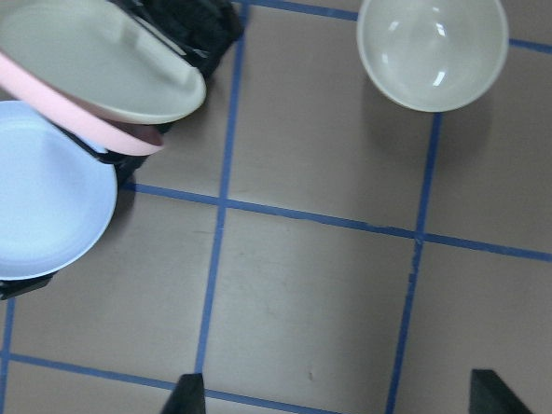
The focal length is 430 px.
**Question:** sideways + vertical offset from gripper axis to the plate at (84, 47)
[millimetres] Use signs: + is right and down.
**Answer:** -233, -205

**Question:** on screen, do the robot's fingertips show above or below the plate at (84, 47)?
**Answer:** below

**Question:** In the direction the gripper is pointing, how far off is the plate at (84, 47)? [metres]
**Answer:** 0.297

